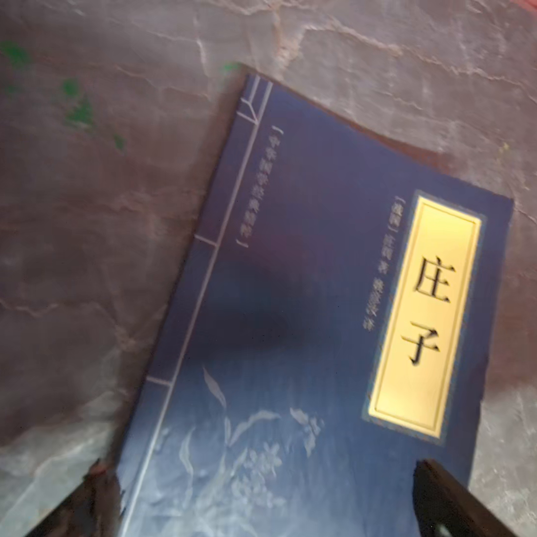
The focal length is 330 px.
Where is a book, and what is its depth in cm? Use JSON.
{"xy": [318, 368], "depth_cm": 13.2}
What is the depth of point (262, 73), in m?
0.143
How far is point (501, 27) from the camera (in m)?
0.206
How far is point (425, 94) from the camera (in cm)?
17.9
